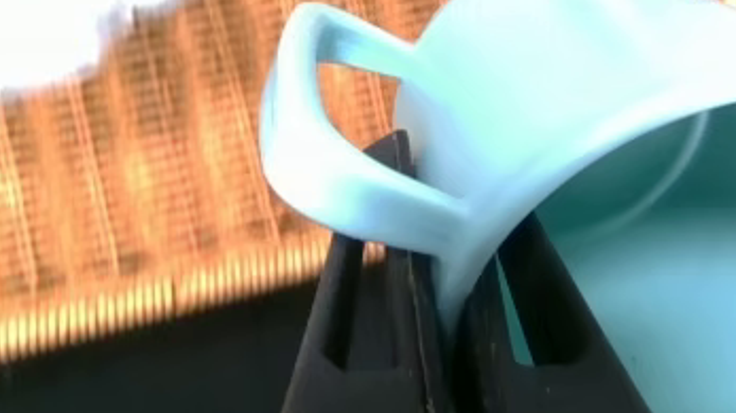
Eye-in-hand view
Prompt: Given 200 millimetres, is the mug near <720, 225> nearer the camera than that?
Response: Yes.

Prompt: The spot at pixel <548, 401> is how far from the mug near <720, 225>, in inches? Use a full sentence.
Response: The segment joining the mug near <720, 225> and the spot at pixel <548, 401> has a length of 3.6 inches.

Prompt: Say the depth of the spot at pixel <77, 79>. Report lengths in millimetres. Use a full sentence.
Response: Relative to the camera, the spot at pixel <77, 79> sits at a depth of 260 millimetres.

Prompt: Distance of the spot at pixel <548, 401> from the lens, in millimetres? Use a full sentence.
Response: The spot at pixel <548, 401> is at a depth of 73 millimetres.

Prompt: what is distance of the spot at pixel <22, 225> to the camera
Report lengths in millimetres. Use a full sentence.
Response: From the viewpoint of this photo, the spot at pixel <22, 225> is 257 millimetres away.

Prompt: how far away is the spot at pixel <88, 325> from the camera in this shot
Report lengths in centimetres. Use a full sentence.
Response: The z-distance from the camera to the spot at pixel <88, 325> is 22.2 centimetres.

